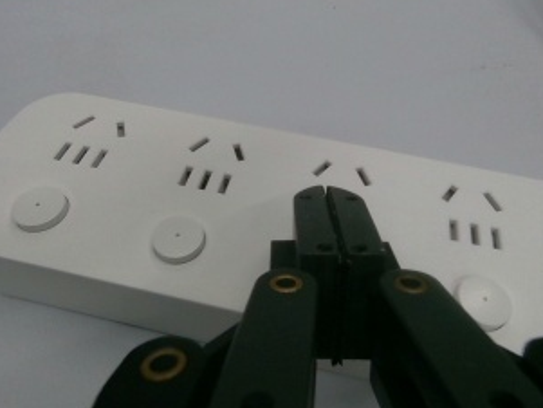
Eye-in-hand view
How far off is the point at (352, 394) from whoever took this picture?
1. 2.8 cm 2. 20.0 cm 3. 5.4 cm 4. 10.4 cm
4
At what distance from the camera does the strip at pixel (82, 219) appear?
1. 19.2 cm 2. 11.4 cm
2
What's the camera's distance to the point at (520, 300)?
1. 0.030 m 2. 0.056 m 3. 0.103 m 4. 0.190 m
3
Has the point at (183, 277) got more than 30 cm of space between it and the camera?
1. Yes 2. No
2
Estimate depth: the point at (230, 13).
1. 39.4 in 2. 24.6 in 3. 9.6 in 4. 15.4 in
3
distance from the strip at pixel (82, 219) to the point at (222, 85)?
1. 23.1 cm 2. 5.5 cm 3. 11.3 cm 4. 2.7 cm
3
